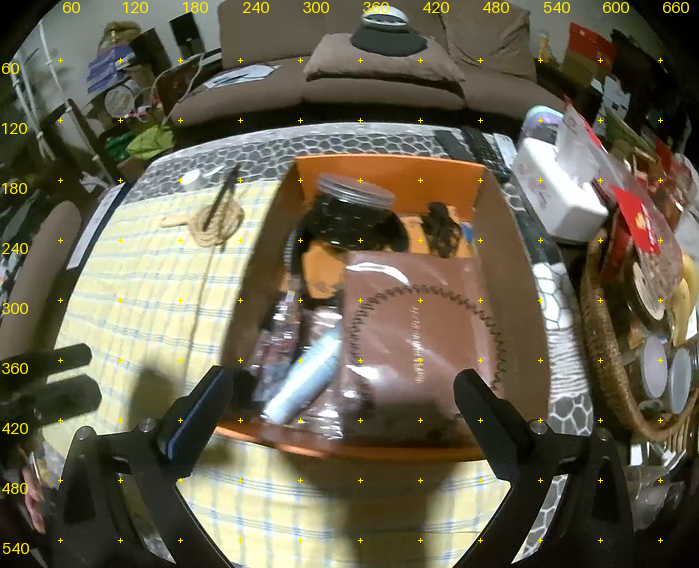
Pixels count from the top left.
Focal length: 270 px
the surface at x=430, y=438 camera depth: 173 millimetres
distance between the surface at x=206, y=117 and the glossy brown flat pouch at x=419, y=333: 1141 millimetres
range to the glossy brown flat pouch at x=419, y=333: 217 millimetres
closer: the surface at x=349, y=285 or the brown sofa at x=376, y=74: the surface at x=349, y=285
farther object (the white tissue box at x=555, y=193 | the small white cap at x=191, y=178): the small white cap
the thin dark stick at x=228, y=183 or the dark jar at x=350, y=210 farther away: the thin dark stick
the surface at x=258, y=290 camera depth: 237 millimetres
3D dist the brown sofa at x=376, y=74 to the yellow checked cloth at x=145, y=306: 931 millimetres
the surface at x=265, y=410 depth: 206 millimetres
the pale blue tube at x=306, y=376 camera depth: 222 millimetres
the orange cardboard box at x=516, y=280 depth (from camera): 219 millimetres
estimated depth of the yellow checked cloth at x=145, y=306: 306 millimetres
